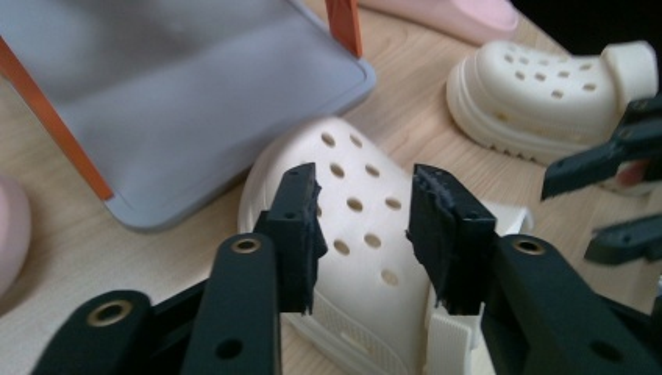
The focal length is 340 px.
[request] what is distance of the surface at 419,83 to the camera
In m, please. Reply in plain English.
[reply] From the look of it, the surface at 419,83 is 0.347 m from the camera.
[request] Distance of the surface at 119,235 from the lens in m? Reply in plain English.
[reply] From the look of it, the surface at 119,235 is 0.202 m from the camera.
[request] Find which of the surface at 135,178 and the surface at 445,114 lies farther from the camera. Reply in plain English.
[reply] Comparing how far the surface at 135,178 and the surface at 445,114 are from the camera, the farther is the surface at 445,114.
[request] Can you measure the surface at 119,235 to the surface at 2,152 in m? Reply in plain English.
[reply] Taking depth into account, the surface at 119,235 and the surface at 2,152 are 0.088 m apart.
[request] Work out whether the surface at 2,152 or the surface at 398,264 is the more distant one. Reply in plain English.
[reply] As for the surface at 2,152 and the surface at 398,264, the farther away is the surface at 2,152.
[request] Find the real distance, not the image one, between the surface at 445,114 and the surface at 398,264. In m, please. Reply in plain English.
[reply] A straight line from the surface at 445,114 to the surface at 398,264 would be 0.219 m long.
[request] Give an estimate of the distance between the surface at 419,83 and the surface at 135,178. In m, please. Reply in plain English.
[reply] The real-world distance between the surface at 419,83 and the surface at 135,178 is approximately 0.272 m.
